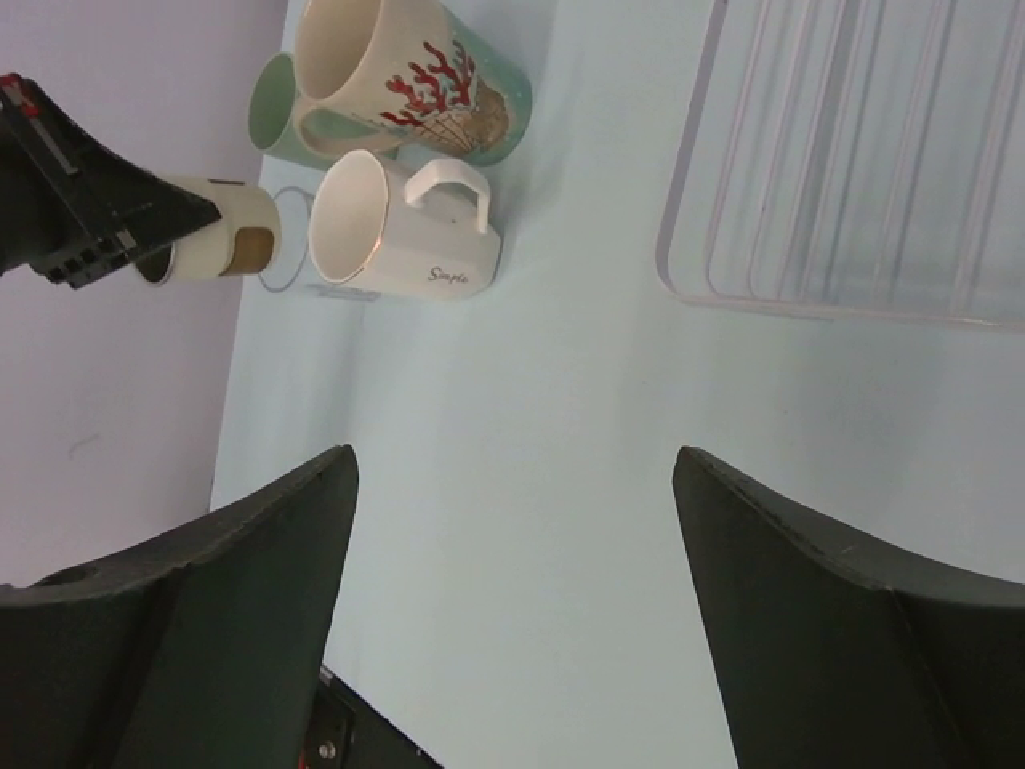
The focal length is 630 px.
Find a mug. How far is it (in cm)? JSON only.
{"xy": [389, 233], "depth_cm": 36.2}
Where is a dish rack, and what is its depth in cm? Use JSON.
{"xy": [849, 180], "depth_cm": 29.8}
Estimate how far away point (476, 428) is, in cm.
45.2
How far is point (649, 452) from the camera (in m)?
0.36
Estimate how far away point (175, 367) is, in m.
0.75
